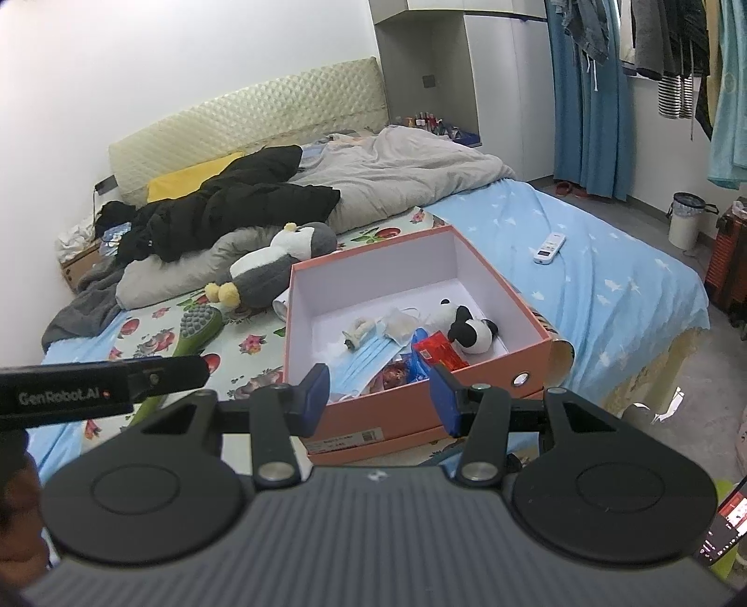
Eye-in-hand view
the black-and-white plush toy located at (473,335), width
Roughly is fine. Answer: 7 centimetres
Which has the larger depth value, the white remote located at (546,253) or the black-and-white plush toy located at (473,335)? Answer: the white remote
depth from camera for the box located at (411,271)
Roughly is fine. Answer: 67 centimetres
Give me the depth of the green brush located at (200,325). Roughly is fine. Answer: 66 centimetres
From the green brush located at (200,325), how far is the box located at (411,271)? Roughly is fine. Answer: 45 centimetres
